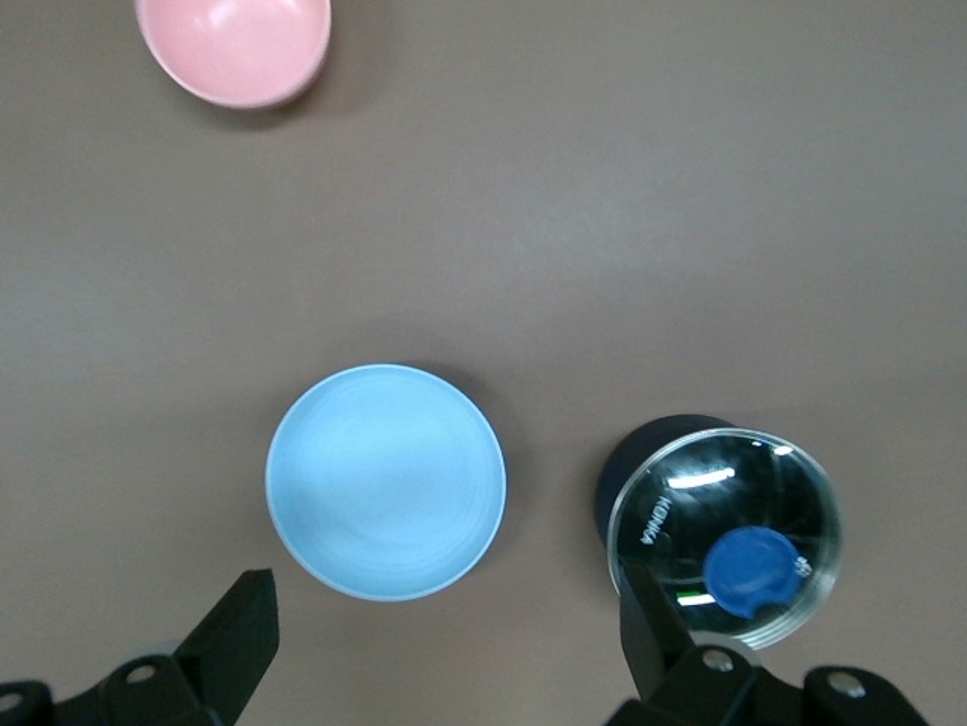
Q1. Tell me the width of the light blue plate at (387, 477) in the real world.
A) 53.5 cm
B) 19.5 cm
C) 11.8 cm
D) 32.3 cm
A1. B

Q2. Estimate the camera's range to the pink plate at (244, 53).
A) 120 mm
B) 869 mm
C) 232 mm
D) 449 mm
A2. D

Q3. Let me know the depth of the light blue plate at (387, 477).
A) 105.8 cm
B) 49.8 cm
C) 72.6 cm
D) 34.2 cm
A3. B

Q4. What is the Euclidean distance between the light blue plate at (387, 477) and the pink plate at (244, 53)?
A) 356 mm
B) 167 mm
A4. A

